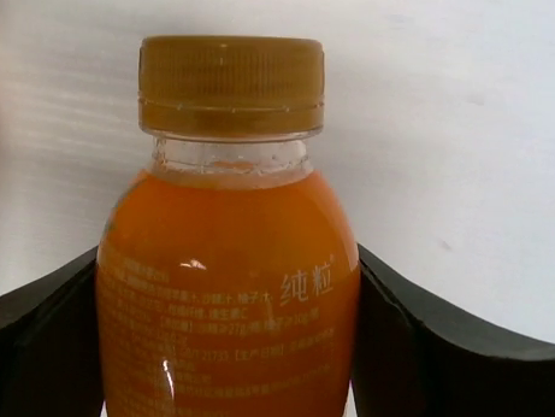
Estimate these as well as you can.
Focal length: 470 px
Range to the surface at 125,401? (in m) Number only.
0.100

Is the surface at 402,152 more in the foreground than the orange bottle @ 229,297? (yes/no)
No.

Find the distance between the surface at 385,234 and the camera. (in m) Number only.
0.205

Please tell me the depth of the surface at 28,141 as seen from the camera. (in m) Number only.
0.161

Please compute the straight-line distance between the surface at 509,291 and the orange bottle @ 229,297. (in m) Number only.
0.189

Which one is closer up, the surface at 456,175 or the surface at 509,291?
surface at 456,175

